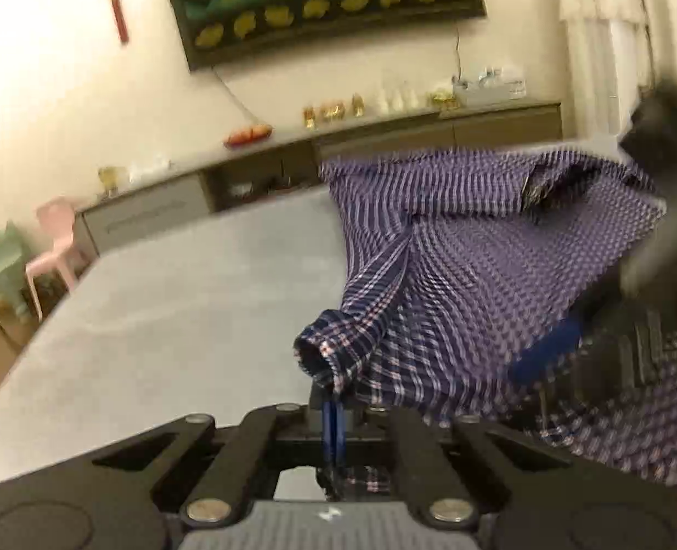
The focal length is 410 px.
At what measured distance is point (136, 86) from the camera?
5.271 ft

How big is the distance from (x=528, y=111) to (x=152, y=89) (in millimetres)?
1698

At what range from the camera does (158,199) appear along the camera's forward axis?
157.3 cm

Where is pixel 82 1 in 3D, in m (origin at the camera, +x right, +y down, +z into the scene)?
(-1.209, -1.337, 1.346)

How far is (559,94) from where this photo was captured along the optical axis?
1.848m

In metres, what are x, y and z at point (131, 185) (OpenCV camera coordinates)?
(-0.918, -0.409, 1.640)

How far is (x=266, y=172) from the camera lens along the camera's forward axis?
1725 mm

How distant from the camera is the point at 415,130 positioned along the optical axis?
158.8 centimetres

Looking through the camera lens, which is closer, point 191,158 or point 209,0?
point 209,0

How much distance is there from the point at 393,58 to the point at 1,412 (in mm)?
1920

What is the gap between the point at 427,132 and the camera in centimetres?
159.0

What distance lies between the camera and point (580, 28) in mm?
1410

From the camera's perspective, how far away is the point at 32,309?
175.8 centimetres

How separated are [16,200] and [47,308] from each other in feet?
2.096

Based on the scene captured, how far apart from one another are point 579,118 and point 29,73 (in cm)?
278.1

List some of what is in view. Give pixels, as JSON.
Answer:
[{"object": "checked shirt", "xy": [466, 274]}, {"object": "grey tabletop", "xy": [175, 318]}]
